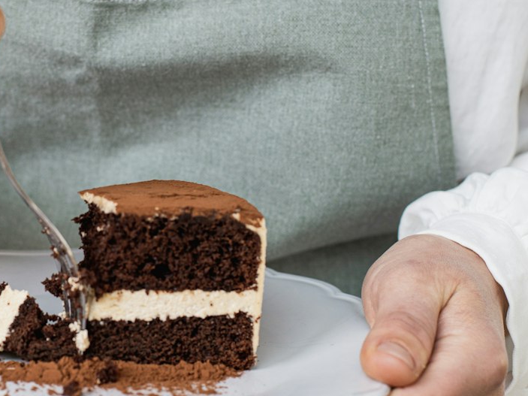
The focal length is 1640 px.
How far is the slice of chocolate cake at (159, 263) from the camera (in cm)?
70.8
